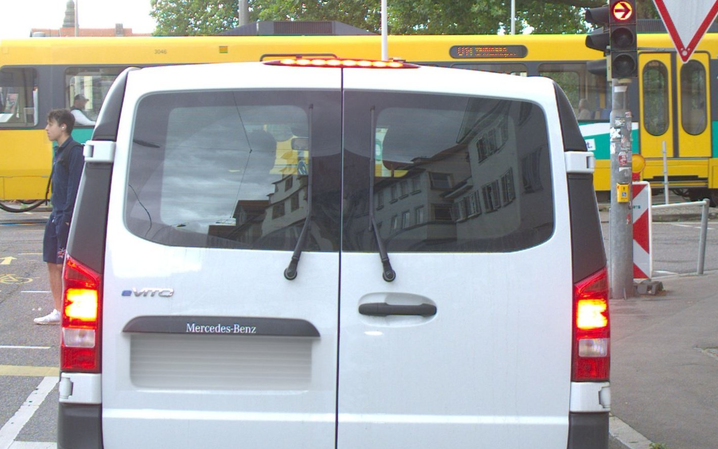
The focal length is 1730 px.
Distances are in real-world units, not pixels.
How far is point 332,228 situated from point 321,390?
0.51 metres

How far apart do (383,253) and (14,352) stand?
8.10m

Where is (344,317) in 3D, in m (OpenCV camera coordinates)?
(-0.04, 0.29, 5.45)

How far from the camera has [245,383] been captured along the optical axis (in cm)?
544

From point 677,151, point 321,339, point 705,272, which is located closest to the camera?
point 321,339

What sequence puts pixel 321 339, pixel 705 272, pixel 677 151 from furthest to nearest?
pixel 677 151 → pixel 705 272 → pixel 321 339

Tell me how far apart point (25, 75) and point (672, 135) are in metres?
12.7

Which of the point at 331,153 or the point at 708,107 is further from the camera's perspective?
the point at 708,107

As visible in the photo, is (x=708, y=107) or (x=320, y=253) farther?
(x=708, y=107)

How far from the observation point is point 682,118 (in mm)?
35672

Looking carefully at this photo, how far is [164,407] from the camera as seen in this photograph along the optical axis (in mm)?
5286

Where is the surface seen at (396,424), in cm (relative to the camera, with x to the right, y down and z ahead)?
(12, 63, 547)

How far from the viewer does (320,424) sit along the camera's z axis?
18.0 feet

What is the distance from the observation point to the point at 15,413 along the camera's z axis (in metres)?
10.4

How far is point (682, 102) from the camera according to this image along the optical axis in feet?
117

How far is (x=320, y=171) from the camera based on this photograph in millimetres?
5391

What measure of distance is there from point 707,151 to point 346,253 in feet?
94.0

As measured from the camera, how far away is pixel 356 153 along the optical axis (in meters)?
5.48

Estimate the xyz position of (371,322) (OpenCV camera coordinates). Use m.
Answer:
(0.04, 0.31, 5.41)

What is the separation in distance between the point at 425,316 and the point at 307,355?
1.29 ft

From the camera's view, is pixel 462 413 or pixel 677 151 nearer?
pixel 462 413

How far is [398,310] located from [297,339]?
1.09 feet

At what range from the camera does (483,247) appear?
550cm
